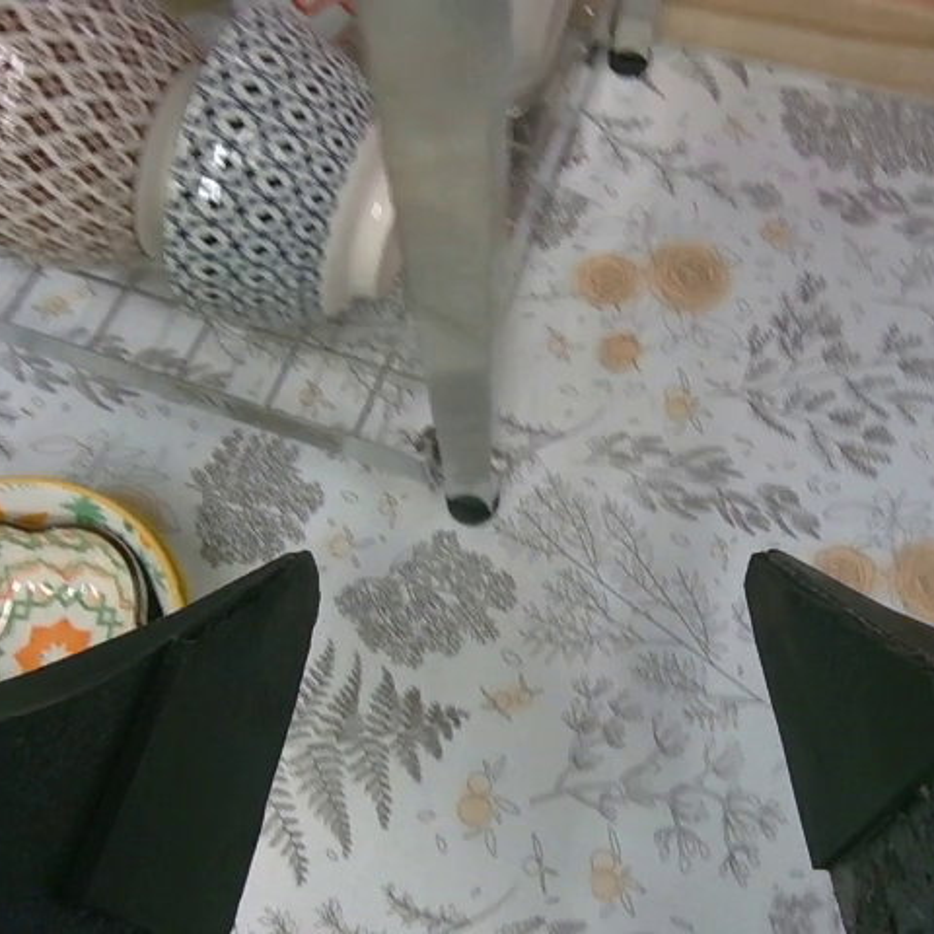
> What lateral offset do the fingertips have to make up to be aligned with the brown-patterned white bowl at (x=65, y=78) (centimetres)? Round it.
Left 15 cm
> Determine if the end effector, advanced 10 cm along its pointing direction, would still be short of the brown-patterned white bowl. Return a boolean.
True
